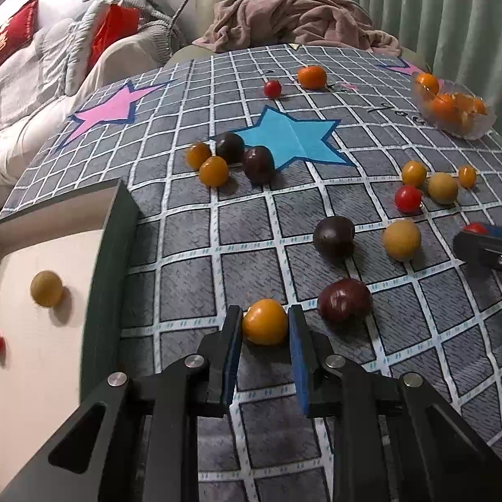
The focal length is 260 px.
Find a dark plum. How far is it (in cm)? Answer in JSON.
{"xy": [343, 299], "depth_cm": 11.6}
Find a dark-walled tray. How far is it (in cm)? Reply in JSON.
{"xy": [106, 262], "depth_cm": 12.4}
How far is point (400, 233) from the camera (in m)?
0.134
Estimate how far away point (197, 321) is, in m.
0.133
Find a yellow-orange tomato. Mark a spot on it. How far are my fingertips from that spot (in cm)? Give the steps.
Where the fingertips would meet: at (265, 313), depth ≈ 13.1 cm
Yellow-orange tomato: at (265, 326), depth ≈ 10.9 cm
Forward = object depth − fingertip depth = 10.9 − 13.1 = -2.2 cm
Right of the fingertips ≈ 0.0 cm
Down from the fingertips ≈ 0.0 cm
Distance = √(forward² + right² + down²) = √((-2.2)² + 0.0² + 0.0²) = 2.2 cm
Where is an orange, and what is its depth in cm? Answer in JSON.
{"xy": [312, 77], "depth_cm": 27.1}
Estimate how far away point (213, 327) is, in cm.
13.1
